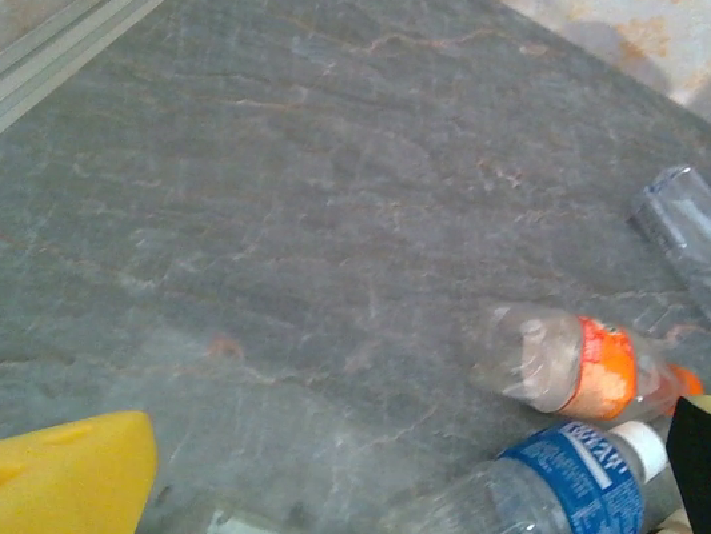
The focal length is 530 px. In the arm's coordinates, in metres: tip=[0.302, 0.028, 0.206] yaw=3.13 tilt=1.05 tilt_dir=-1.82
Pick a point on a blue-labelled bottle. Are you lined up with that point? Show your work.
Blue-labelled bottle: pixel (551, 502)
Going straight down, the gripper lands at: (264, 504)
Error right in the picture ≈ 0.119 m
Error up in the picture ≈ -0.001 m
Picture right, in the arm's axes = (cos(yaw), sin(yaw)) = (cos(3.13), sin(3.13)) = (-1.000, 0.012)
Picture up, in the arm's axes = (-sin(yaw), cos(yaw)) = (-0.012, -1.000)
Move = error right × picture right + error up × picture up = 0.119 × (-1.000, 0.012) + (-0.001) × (-0.012, -1.000) = (-0.119, 0.002) m
Goal = tip + move = (0.302, 0.028) + (-0.119, 0.002) = (0.183, 0.030) m
Length of the move = √((-0.119)² + 0.002²) = 0.119 m
Lined up (within 0.02 m)? 0.119 ≥ 0.02, so no
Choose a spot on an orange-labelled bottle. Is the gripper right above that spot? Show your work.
Orange-labelled bottle: pixel (570, 362)
Going straight down, the gripper lands at: (264, 504)
Error right in the picture ≈ 0.144 m
Error up in the picture ≈ 0.068 m
Picture right, in the arm's axes = (cos(yaw), sin(yaw)) = (cos(3.13), sin(3.13)) = (-1.000, 0.012)
Picture up, in the arm's axes = (-sin(yaw), cos(yaw)) = (-0.012, -1.000)
Move = error right × picture right + error up × picture up = 0.144 × (-1.000, 0.012) + 0.068 × (-0.012, -1.000) = (-0.145, -0.066) m
Goal = tip + move = (0.302, 0.028) + (-0.145, -0.066) = (0.157, -0.038) m
Length of the move = √((-0.145)² + (-0.066)²) = 0.159 m
Lined up (within 0.02 m)? 0.159 ≥ 0.02, so no
